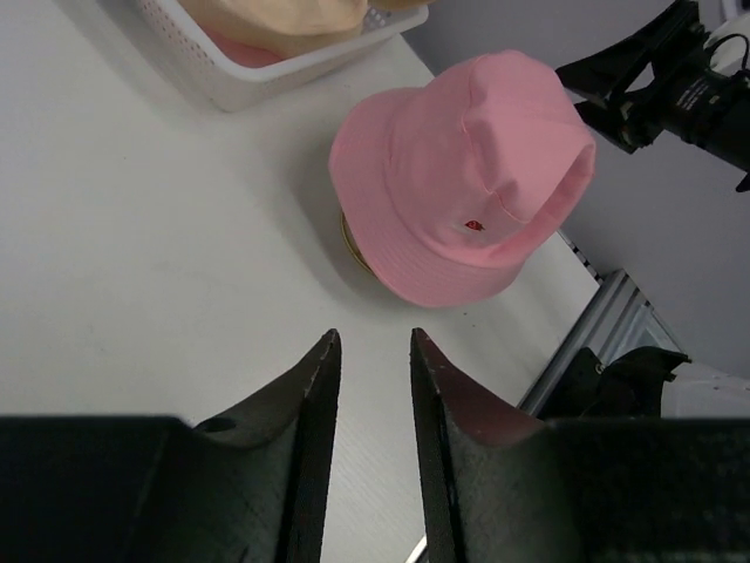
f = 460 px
Input: The brim is the destination. Which way should the basket located at <236, 87> be pushed: left or right?
[A] right
[B] left
Output: [A] right
Input: If the gripper were moved 10 inches forward, would its fingertips stop short of the brim?
[A] Yes
[B] No
Output: [B] No
Input: In the image, should the basket located at <236, 87> move up or down to reach the brim?
[A] up
[B] down
Output: [B] down
Input: If the robot moves its gripper to the right, does the gripper move toward the pink hat?
[A] Yes
[B] No
Output: [A] Yes
Input: To drag the pink hat across to the brim, does it go up or down in the image?
[A] down
[B] up
Output: [A] down
Input: i'm wondering: would 5 inches forward take the fingertips past the pink hat?
[A] Yes
[B] No
Output: [B] No
Input: Would advancing the gripper 34 inches along its pointing direction carry the fingertips beyond the point level with the basket located at <236, 87>?
[A] Yes
[B] No
Output: [A] Yes
